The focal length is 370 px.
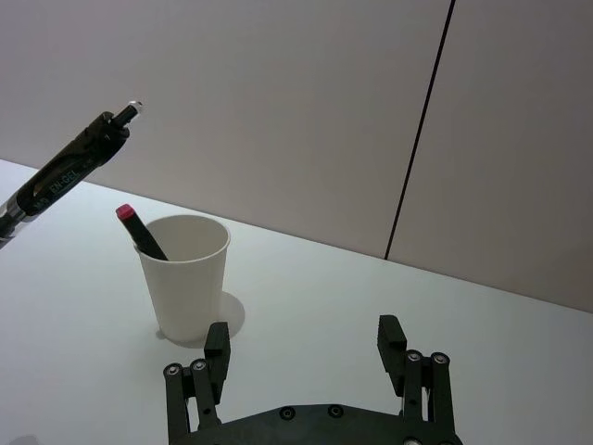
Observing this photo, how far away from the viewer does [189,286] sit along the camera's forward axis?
1.095ft

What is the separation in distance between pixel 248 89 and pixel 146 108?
17.6 centimetres

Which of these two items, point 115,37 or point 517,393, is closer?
point 517,393

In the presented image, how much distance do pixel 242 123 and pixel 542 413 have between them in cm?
49.1

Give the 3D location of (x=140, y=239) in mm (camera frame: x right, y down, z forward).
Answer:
(-134, 15, 317)

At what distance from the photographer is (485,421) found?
0.346m

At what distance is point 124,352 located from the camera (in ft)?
1.217

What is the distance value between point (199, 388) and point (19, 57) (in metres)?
0.677

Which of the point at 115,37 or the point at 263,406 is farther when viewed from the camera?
the point at 115,37

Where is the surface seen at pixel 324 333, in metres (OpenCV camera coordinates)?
(0.035, 0.127, 0.420)

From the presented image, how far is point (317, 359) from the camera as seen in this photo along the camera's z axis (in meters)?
0.387

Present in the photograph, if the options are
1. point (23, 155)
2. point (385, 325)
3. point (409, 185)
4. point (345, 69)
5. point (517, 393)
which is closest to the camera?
point (385, 325)

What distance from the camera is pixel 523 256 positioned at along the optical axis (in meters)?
0.482

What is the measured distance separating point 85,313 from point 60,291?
5.5 cm

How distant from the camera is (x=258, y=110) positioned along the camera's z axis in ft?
1.666

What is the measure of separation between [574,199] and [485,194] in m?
0.095

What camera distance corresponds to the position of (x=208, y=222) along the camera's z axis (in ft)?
1.261

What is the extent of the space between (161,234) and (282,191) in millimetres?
224

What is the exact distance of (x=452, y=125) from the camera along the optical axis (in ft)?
1.433

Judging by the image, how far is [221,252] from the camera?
0.337 metres

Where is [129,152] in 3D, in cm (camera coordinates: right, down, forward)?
(-27.7, -11.8, 60.9)

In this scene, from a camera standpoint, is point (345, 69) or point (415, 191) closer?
point (345, 69)

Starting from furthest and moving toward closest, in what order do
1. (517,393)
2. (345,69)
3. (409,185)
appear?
1. (409,185)
2. (345,69)
3. (517,393)
